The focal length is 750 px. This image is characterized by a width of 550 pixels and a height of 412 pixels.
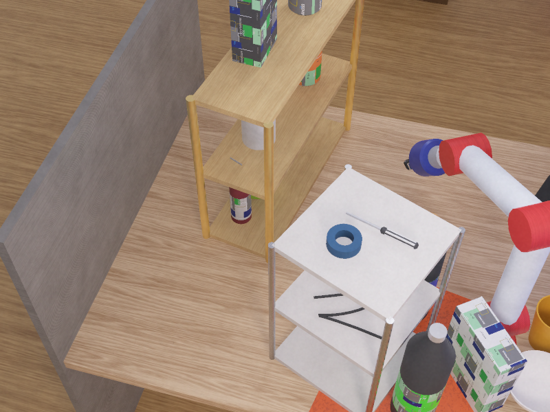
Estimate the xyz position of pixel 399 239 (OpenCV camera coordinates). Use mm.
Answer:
(210, 58, 1264)

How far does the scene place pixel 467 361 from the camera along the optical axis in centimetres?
145.4

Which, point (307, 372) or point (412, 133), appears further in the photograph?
point (412, 133)

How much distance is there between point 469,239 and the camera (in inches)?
69.82

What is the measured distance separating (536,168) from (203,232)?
2.849 feet

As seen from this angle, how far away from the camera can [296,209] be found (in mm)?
1815

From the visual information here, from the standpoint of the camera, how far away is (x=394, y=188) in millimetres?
1875

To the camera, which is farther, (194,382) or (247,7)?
(194,382)

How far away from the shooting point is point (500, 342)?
1.377m

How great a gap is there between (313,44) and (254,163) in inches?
11.13

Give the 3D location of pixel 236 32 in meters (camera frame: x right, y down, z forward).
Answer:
(-0.074, -0.337, 1.449)

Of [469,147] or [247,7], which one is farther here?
[469,147]

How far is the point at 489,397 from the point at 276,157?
655 millimetres

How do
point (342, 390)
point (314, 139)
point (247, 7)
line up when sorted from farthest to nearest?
point (314, 139) > point (342, 390) > point (247, 7)

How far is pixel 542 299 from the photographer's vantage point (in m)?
1.535

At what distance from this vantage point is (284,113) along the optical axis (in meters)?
1.721

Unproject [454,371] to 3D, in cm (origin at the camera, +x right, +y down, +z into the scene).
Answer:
(36.6, 33.8, 152.9)

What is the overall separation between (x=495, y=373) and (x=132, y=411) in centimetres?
114.1

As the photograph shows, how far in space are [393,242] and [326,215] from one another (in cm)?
12.6

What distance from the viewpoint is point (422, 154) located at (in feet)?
5.497

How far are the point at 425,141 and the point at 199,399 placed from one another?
2.478ft

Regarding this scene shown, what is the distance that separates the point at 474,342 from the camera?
1.403 m

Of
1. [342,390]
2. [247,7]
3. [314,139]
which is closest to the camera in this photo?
[247,7]
